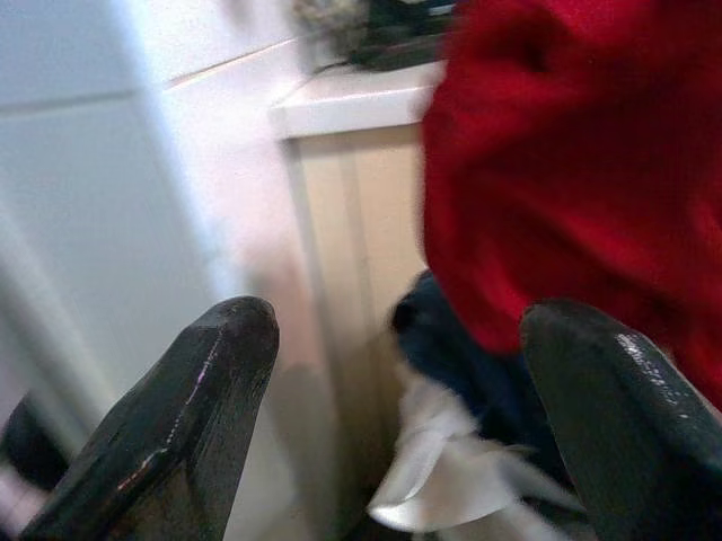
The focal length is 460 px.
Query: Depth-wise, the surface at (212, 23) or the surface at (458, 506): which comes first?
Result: the surface at (458, 506)
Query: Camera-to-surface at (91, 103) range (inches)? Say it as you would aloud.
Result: ten inches
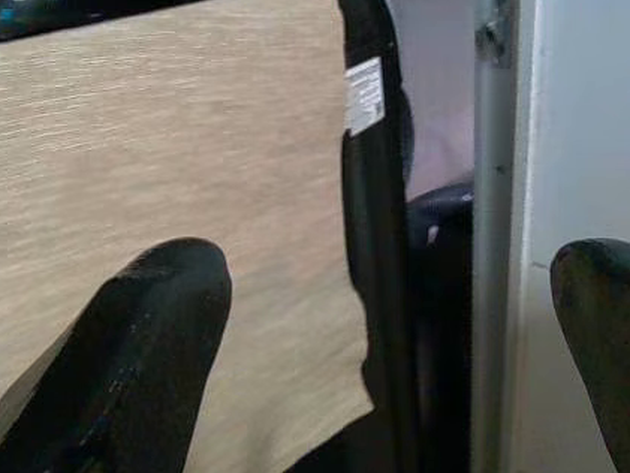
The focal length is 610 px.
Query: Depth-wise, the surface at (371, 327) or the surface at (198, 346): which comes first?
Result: the surface at (198, 346)
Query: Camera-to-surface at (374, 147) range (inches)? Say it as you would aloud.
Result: seventeen inches
